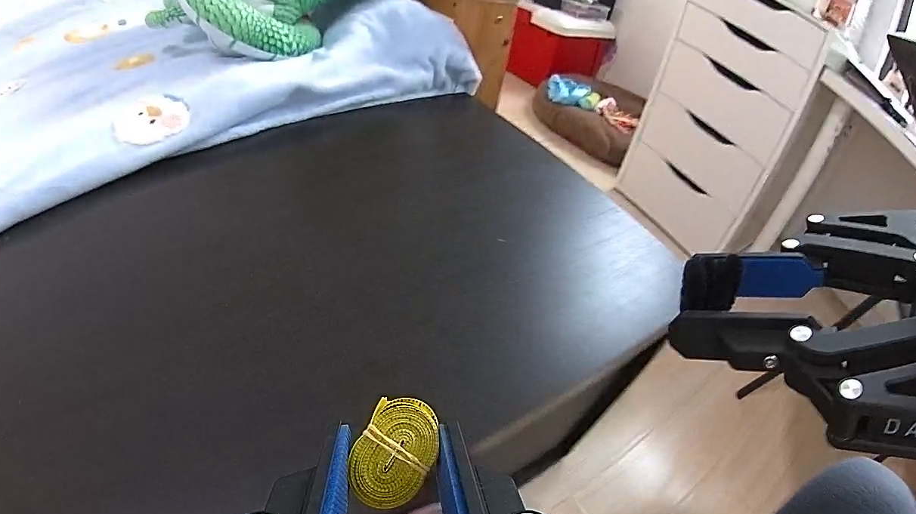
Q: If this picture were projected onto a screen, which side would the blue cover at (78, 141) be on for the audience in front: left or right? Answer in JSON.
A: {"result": "left"}
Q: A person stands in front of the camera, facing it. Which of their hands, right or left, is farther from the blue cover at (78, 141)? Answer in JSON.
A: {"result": "left"}
